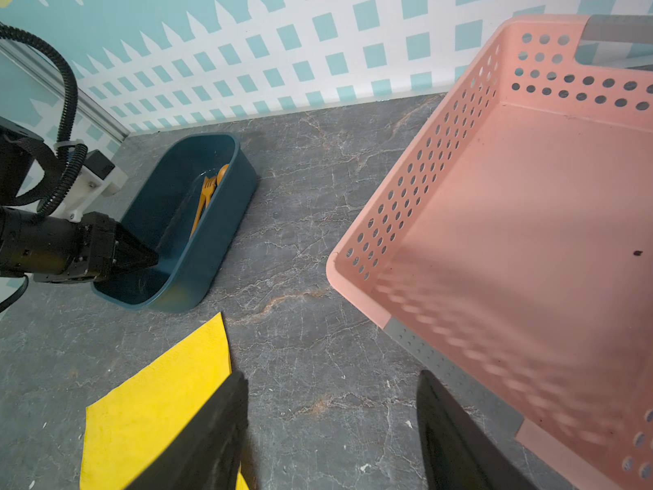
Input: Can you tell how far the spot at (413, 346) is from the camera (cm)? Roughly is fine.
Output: 17 cm
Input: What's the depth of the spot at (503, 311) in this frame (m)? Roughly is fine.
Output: 0.23 m
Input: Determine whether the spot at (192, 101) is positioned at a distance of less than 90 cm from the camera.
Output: yes
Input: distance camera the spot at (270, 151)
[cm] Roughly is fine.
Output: 44 cm
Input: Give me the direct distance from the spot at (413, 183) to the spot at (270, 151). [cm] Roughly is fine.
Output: 27 cm
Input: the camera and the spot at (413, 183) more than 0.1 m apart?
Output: yes
